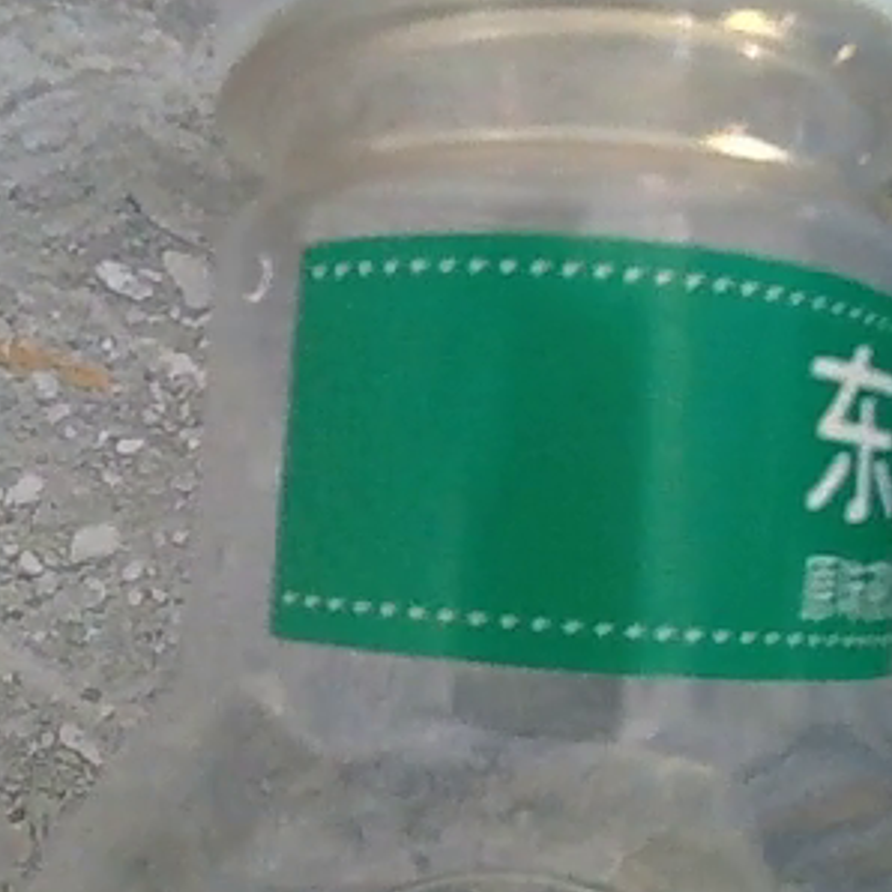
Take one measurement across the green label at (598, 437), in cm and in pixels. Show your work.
Actual span ≈ 1.9 cm
Endpoints: (582, 669), (613, 242)
Span in pixels = √((613 − 582)² + (669 − 242)²) = 428 px
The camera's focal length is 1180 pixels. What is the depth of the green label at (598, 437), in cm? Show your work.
Depth = focal length × actual span ÷ span in pixels = 1180 × 1.9 ÷ 428 = 5.2 cm
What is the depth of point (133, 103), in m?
0.100
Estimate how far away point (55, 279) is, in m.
0.101
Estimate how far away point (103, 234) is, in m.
0.100
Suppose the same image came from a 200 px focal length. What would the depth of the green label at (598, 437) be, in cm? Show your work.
Depth = focal length × actual span ÷ span in pixels = 200 × 1.9 ÷ 428 = 0.9 cm
